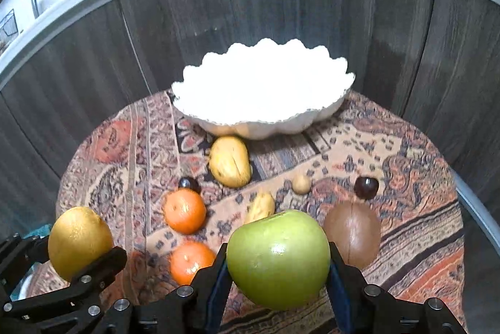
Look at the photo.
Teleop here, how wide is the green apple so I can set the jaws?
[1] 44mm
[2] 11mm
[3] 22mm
[1]
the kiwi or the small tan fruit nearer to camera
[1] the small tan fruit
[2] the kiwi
[2]
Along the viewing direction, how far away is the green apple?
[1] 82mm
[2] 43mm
[1]
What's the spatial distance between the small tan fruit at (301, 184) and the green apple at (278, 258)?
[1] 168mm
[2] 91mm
[1]
